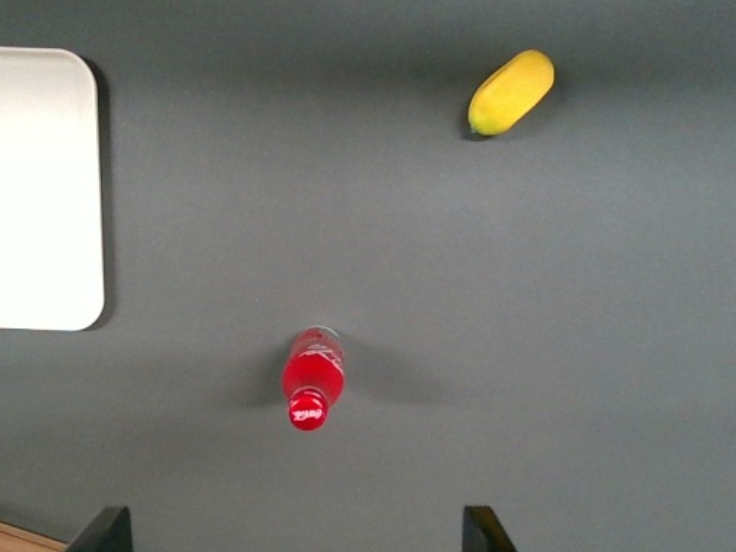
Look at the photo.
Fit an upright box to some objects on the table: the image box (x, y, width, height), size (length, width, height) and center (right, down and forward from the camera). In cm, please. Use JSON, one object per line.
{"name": "red soda bottle", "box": [282, 327, 63, 104], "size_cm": [4.6, 4.3, 18.6], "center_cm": [-4.5, 7.7, 47.8]}
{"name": "yellow mango", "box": [469, 50, 86, 86], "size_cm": [8.2, 4.5, 4.9], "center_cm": [12.4, -16.3, 53.5]}

